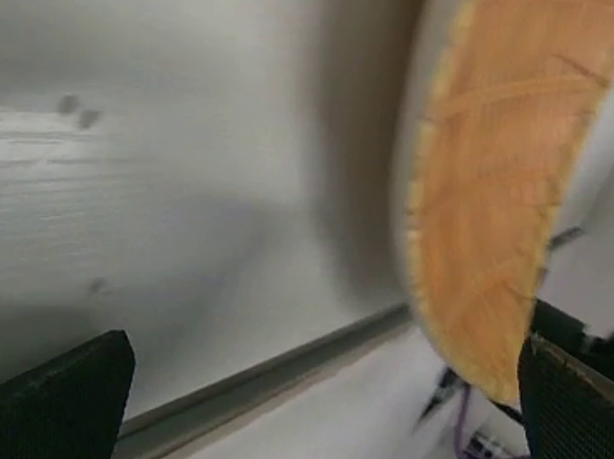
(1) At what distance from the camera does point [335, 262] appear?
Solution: 229 mm
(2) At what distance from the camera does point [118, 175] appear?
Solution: 127 mm
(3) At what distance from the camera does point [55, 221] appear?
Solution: 119 mm
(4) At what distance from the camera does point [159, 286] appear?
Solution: 153 mm
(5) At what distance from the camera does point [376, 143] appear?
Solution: 211 mm
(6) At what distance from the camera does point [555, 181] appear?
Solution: 295 mm
